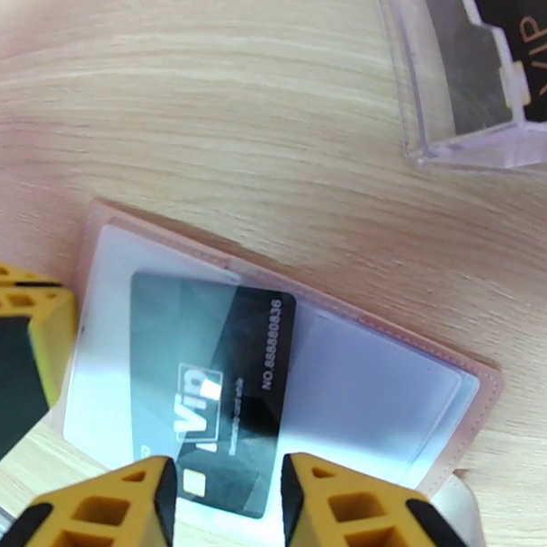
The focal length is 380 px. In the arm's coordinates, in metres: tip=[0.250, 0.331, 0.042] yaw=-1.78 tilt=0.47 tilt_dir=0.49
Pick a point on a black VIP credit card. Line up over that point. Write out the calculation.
Black VIP credit card: pixel (210, 350)
Going straight down, the gripper lands at: (258, 420)
Offset right in the image: about -0.016 m
Offset up in the image: about 0.023 m
Image right, in the arm's axes = (cos(yaw), sin(yaw)) = (cos(-1.78), sin(-1.78)) = (-0.208, -0.978)
Image up, in the arm's axes = (-sin(yaw), cos(yaw)) = (0.978, -0.208)
Move = offset right * image right + offset up * image up = -0.016 * (-0.208, -0.978) + 0.023 * (0.978, -0.208) = (0.026, 0.011) m
New position = tip + move = (0.250, 0.331) + (0.026, 0.011) = (0.276, 0.342) m
Length of the move = sqrt(0.026^2 + 0.011^2) = 0.028 m
Lined up to begin with (within 0.02 m)? 0.028 >= 0.02, so no
